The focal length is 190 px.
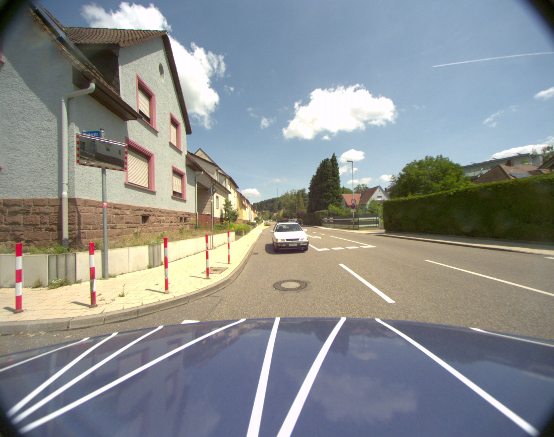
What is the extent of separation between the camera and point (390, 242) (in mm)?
11966

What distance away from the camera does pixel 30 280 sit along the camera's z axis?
13.7ft

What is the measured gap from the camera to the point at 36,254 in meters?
5.02

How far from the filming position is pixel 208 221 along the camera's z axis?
16996 mm

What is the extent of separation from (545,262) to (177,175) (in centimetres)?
1579

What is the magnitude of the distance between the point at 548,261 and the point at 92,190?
1399 cm

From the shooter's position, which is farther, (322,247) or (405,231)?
(405,231)

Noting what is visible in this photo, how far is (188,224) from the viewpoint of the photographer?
12.7 m

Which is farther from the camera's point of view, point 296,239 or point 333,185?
point 333,185

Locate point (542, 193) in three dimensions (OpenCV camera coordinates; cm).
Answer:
(1027, -105, 755)

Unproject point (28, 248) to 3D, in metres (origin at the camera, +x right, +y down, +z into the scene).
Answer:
(-6.46, 0.72, 5.03)

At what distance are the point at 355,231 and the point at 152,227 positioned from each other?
1817cm

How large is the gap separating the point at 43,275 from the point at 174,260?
9.72 ft

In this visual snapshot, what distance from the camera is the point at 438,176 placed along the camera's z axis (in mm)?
46048

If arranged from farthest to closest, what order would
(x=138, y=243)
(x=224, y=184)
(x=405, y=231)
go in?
(x=224, y=184), (x=405, y=231), (x=138, y=243)

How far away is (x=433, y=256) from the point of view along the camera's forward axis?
7374mm

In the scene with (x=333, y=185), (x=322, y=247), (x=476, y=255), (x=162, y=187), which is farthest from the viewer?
(x=333, y=185)

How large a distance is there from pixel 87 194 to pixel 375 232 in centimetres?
1988

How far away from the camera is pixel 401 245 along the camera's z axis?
10.1 meters

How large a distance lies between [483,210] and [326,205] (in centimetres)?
2930

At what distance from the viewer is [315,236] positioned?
1801cm

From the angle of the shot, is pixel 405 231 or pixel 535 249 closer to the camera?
pixel 535 249

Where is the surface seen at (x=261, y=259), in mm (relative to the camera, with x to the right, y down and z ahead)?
(-701, 1693, 8485)
